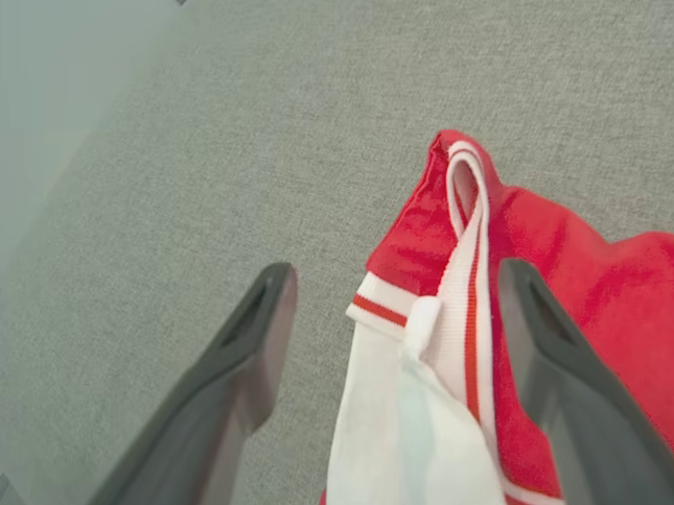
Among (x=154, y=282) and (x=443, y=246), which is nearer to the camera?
(x=443, y=246)

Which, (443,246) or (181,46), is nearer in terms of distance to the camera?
(443,246)

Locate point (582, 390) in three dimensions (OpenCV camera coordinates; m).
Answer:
(0.036, 0.020, 0.073)

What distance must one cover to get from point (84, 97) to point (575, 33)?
78.6cm

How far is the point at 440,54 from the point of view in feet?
0.847

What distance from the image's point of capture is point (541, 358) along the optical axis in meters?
0.079

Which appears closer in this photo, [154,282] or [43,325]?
[154,282]

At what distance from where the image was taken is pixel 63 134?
799 millimetres

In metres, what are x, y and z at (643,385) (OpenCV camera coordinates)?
(0.083, 0.036, 0.134)

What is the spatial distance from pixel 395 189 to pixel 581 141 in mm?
81

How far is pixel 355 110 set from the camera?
275 mm

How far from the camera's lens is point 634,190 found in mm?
172

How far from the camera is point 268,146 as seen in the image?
0.304 metres

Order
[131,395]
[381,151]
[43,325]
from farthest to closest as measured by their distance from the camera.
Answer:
[43,325] > [131,395] > [381,151]

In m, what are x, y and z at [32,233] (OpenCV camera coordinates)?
(-0.259, -0.017, 0.460)

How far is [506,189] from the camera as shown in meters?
0.184

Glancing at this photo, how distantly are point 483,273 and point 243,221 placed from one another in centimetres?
16.0

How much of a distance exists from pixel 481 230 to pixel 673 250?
5.6 cm

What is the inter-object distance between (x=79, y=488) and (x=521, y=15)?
0.338 m

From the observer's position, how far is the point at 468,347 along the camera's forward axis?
0.155 metres

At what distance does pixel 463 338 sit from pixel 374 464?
4.8cm

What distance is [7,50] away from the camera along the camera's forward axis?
2.374 feet

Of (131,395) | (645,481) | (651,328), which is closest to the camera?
(645,481)
